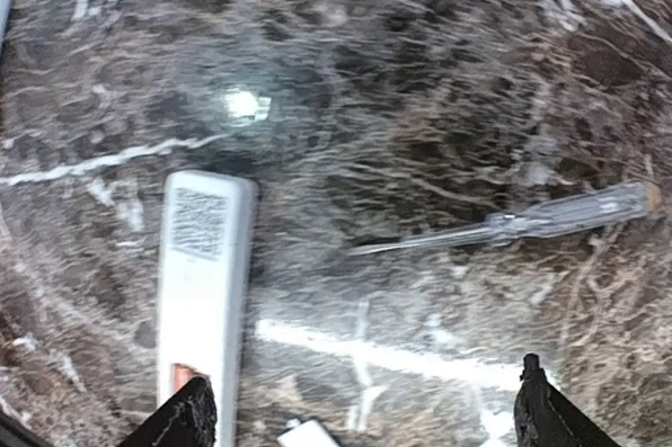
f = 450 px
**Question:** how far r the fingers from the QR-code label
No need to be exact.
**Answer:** 0.12 m

